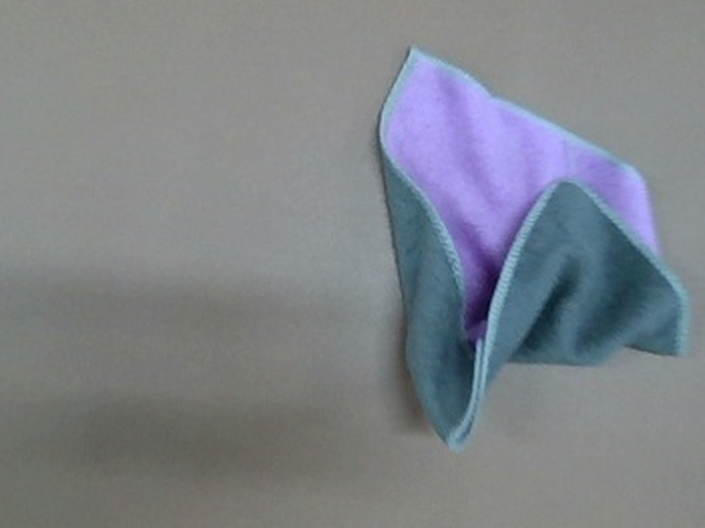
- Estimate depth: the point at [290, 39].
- approximately 46.1 cm
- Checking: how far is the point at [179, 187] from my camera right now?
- approximately 45.5 cm
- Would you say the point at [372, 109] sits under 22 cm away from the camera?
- no
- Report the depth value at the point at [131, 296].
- approximately 45.2 cm
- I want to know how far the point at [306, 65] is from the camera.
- approximately 46.0 cm
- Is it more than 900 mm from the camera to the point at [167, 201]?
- no
